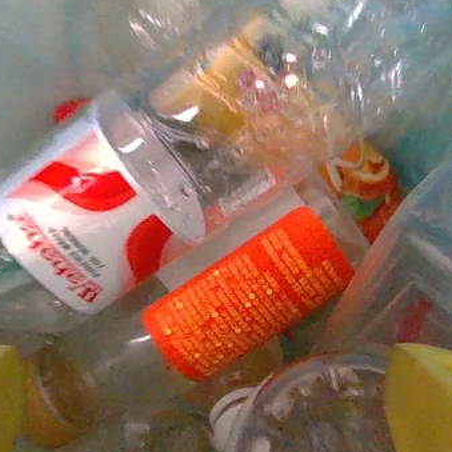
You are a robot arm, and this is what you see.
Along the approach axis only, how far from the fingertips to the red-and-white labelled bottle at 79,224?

2.8 in

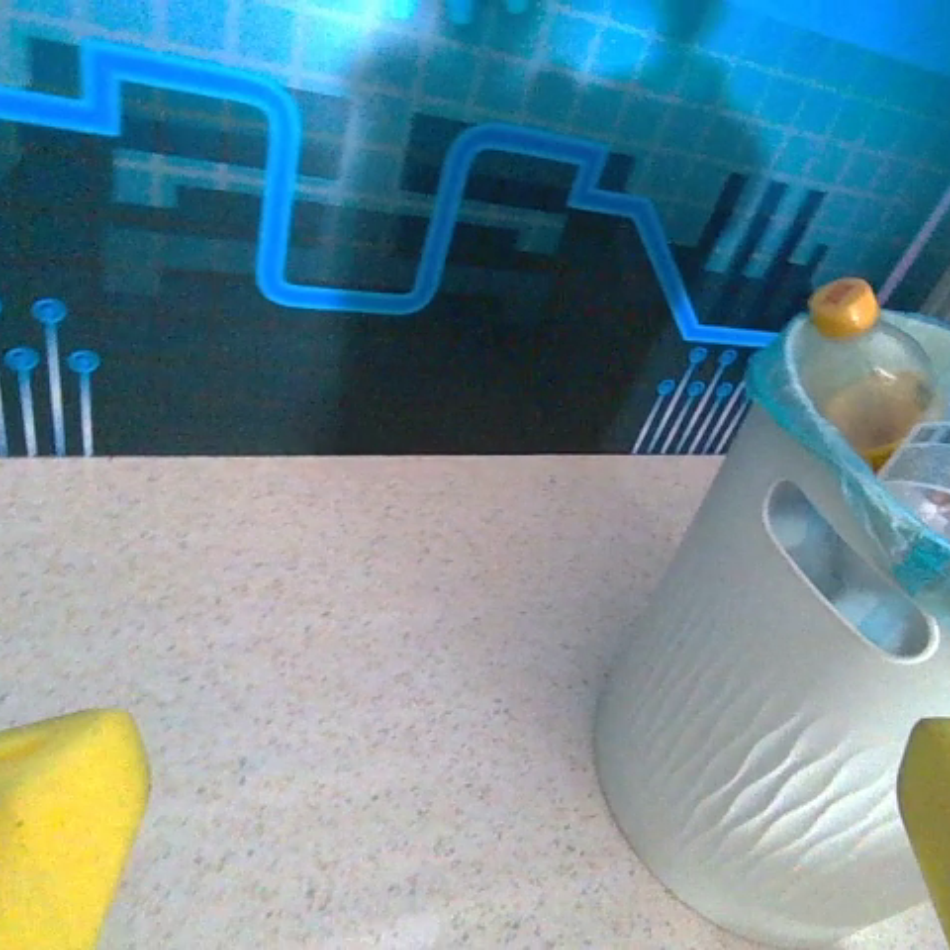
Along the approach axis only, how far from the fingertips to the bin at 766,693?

7.9 in

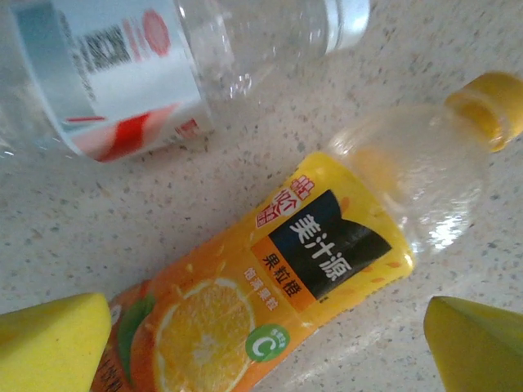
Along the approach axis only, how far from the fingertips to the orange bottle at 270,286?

0.6 in

